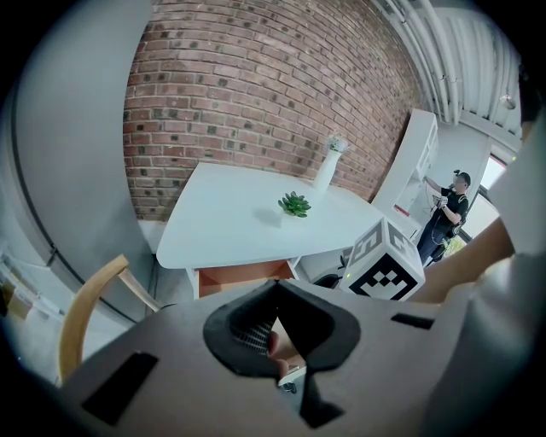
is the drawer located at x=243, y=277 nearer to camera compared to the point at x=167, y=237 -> no
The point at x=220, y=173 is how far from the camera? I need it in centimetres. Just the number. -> 52.2
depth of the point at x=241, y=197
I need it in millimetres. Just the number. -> 391
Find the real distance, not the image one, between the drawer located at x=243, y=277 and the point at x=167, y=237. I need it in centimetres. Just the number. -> 28.3
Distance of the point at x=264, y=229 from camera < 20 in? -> yes
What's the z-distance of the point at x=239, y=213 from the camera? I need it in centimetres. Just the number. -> 31.5
